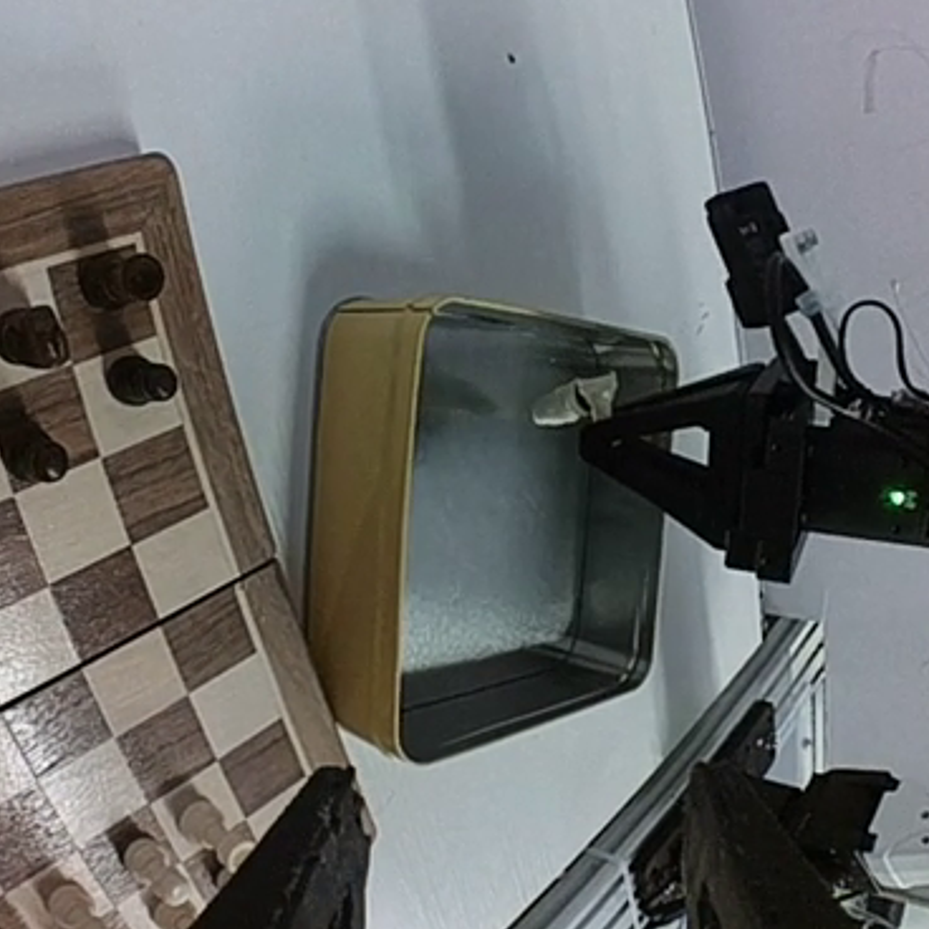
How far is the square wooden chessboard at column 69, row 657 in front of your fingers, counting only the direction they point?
About 0.106 metres
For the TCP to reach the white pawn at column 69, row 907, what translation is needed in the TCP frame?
Left: 0.153 metres, down: 0.167 metres, forward: 0.058 metres
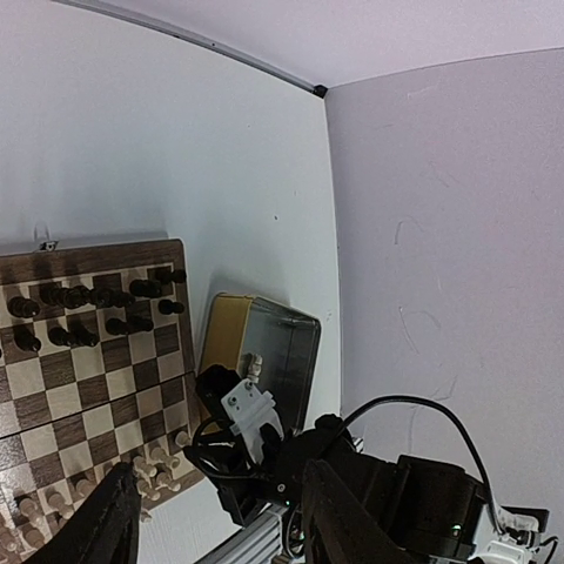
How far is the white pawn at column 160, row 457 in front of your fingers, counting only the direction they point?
About 0.204 metres
